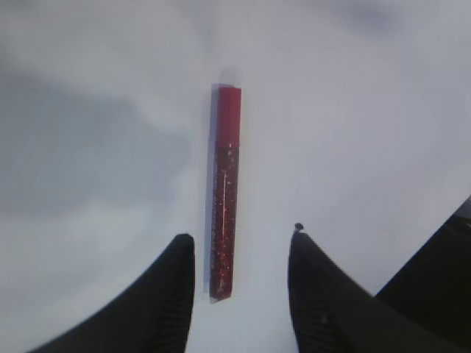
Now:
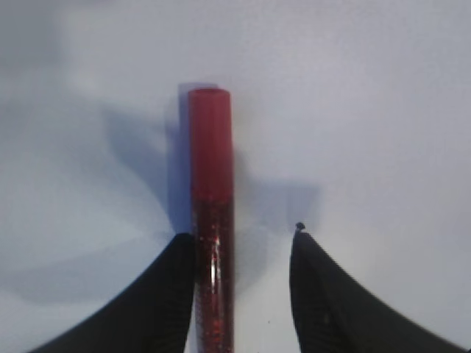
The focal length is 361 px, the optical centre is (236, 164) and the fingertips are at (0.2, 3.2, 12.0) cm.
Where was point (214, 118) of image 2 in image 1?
[232, 102]
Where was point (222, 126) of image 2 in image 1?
[236, 108]
